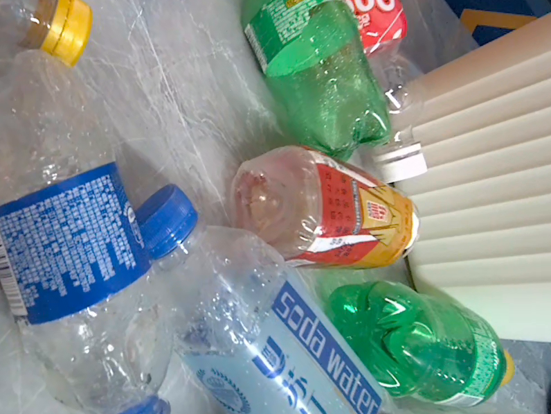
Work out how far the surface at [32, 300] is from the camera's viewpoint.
14.7 cm
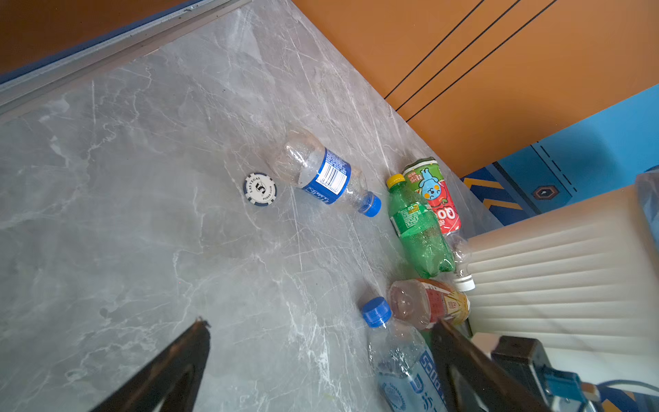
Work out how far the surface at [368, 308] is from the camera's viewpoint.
27.6 cm
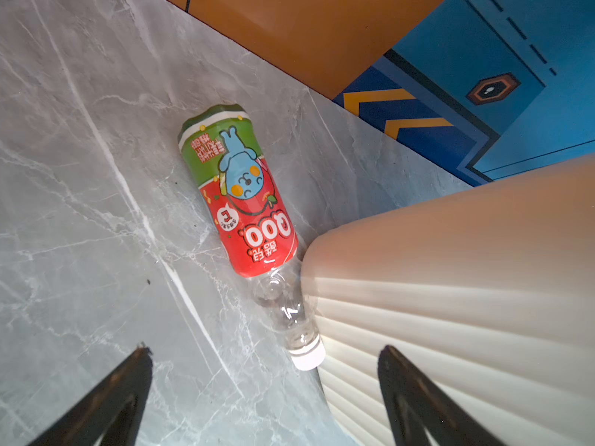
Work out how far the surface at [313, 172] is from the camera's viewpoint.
29.9 cm
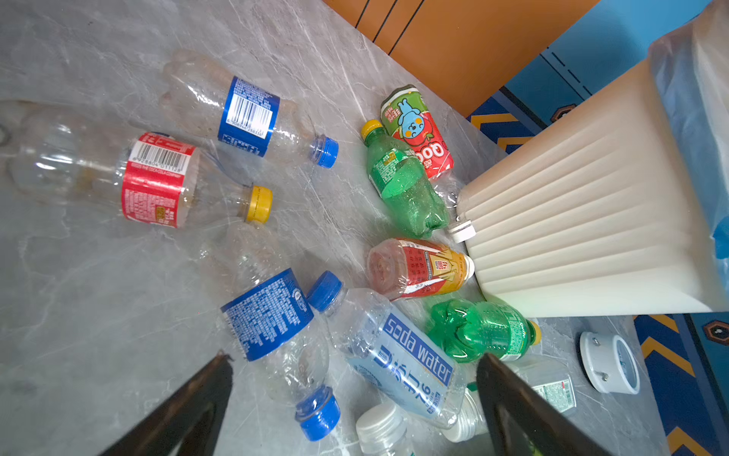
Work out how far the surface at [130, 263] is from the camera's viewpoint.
19.4 cm
